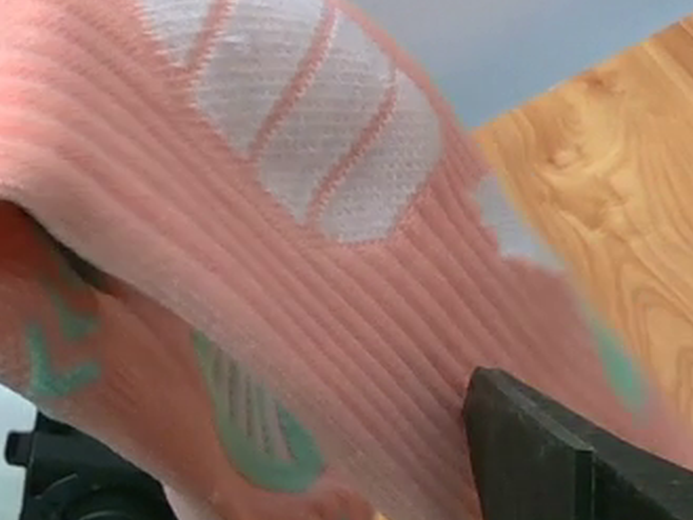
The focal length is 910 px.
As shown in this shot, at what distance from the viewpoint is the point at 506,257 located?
0.15 metres

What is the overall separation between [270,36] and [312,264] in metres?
0.03

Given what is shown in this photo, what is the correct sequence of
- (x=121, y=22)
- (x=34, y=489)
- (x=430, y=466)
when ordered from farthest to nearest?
(x=34, y=489), (x=430, y=466), (x=121, y=22)

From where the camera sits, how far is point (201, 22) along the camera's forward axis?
0.12 metres

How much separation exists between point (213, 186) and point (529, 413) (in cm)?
5.1

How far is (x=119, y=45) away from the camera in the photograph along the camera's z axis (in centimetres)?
10.7

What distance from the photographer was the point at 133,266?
102mm

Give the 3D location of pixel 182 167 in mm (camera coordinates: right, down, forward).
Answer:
(-20, -11, 109)

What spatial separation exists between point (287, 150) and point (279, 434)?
0.05 meters

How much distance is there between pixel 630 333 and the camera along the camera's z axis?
42.2 centimetres

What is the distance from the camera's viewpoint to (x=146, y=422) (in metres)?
0.13

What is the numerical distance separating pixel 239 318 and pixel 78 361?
0.02m

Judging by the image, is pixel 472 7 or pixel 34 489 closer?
pixel 34 489

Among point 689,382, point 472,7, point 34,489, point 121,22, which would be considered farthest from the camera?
point 472,7

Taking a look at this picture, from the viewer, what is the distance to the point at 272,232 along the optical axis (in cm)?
11.9

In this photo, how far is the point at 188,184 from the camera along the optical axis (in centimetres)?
10.9

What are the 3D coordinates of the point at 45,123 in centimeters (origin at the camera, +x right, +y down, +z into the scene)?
(-3.3, -1.5, 9.5)

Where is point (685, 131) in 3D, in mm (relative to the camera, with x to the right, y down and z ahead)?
(173, -66, 493)

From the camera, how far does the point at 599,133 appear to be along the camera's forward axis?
0.52 m

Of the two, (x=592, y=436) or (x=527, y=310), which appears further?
(x=527, y=310)

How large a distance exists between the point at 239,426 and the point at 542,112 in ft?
1.49

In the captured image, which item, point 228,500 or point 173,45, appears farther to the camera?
point 228,500
